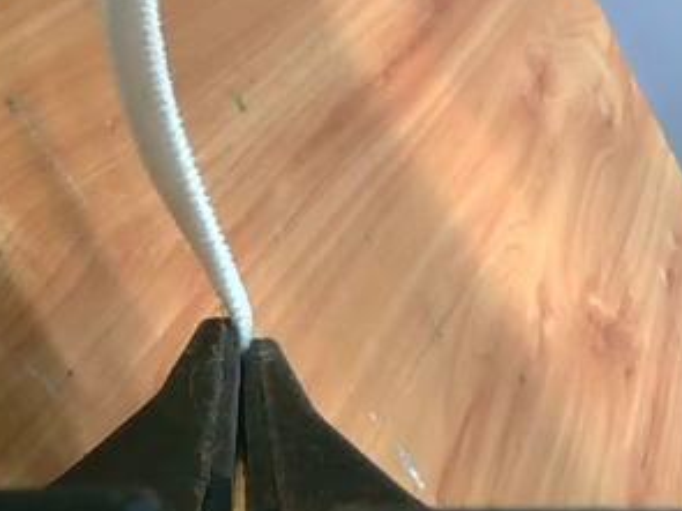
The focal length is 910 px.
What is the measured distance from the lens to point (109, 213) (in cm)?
18.1

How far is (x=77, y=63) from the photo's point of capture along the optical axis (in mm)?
183

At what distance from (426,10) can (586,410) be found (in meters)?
0.15

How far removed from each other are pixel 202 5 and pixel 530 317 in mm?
157

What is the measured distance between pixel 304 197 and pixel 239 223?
1.07 inches

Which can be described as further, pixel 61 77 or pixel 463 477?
pixel 463 477

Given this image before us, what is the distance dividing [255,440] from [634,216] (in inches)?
13.61

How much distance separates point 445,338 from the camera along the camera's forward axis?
0.878 feet

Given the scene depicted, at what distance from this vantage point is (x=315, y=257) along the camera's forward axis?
0.753 ft

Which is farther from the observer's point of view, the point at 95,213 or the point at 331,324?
the point at 331,324

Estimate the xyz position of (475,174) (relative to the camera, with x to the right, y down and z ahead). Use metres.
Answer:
(0.044, -0.027, 0.307)

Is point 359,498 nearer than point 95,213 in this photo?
Yes

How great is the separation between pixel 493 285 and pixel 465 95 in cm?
6.7

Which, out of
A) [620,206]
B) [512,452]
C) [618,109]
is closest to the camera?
[512,452]

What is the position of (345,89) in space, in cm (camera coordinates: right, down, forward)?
(0.1, -4.8, 25.9)

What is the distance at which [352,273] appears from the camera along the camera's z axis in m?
0.24

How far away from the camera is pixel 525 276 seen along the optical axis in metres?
0.32

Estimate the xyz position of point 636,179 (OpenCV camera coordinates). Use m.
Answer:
(0.134, -0.035, 0.427)

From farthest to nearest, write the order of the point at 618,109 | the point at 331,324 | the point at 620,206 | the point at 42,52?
the point at 618,109, the point at 620,206, the point at 331,324, the point at 42,52

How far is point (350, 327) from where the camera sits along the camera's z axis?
0.767ft

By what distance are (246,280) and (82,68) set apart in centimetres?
6.0

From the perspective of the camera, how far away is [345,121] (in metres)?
0.26

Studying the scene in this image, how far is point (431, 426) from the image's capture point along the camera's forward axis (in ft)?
0.82
